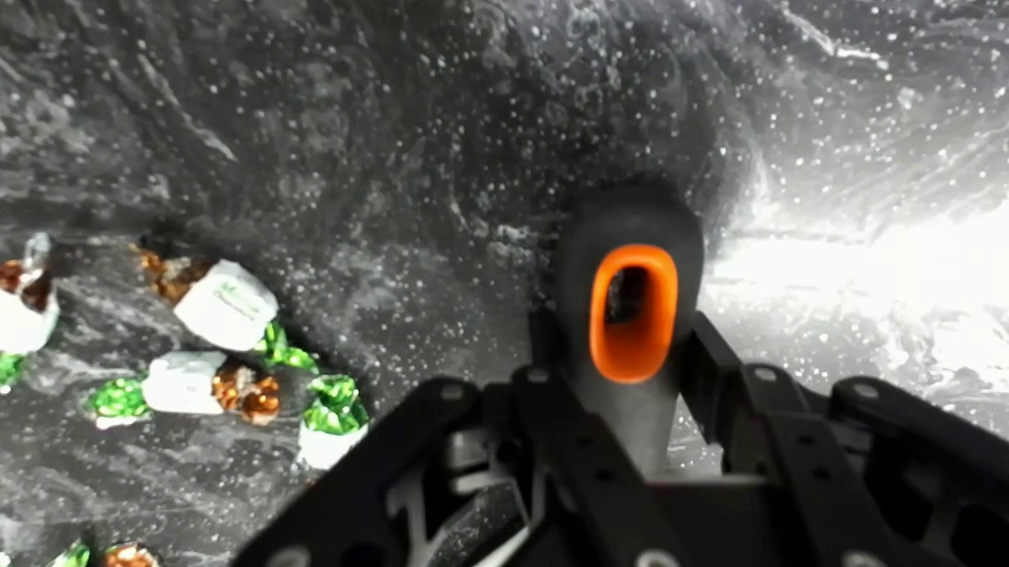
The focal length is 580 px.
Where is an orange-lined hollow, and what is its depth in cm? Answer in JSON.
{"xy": [628, 345], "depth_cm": 14.9}
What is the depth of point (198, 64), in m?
0.138
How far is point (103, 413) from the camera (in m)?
0.176
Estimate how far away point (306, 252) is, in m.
0.163
